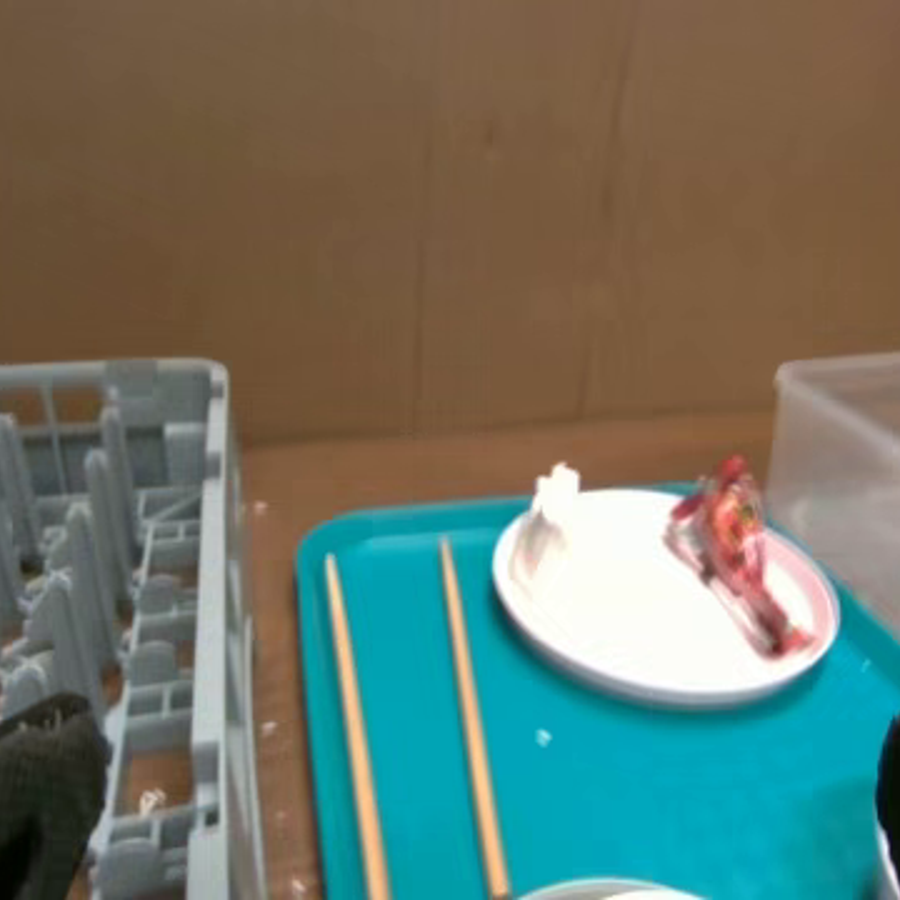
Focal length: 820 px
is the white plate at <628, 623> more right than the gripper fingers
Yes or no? yes
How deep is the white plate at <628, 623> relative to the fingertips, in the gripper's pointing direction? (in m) Estimated 0.282 meters.
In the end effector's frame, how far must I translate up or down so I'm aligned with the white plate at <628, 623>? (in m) Move 0.203 meters down.
